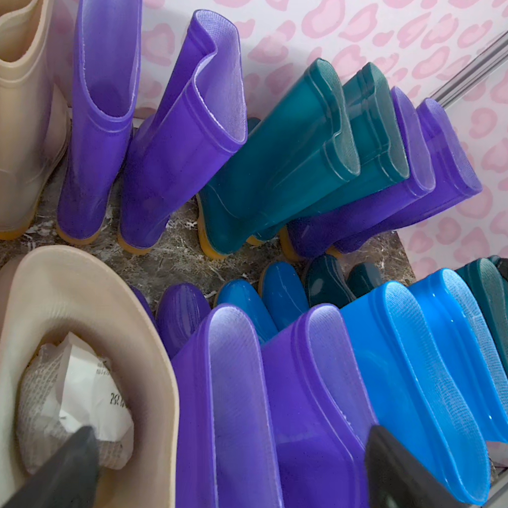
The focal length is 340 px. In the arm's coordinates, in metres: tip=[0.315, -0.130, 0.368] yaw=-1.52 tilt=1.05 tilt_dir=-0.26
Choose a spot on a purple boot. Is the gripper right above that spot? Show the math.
Purple boot: pixel (111, 1)
Going straight down, the gripper lands at: (114, 447)
Offset right in the picture ≈ -0.063 m
Offset up in the picture ≈ 0.292 m
Picture right, in the arm's axes = (cos(yaw), sin(yaw)) = (cos(-1.52), sin(-1.52)) = (0.051, -0.999)
Picture up, in the arm's axes = (-sin(yaw), cos(yaw)) = (0.999, 0.051)
Move = offset right * picture right + offset up * picture up = -0.063 * (0.051, -0.999) + 0.292 * (0.999, 0.051) = (0.288, 0.078) m
Target = tip + move = (0.315, -0.130) + (0.288, 0.078) = (0.603, -0.052) m
Distance to move = sqrt(0.288^2 + 0.078^2) = 0.298 m
Lined up (within 0.02 m)? 0.298 >= 0.02, so no
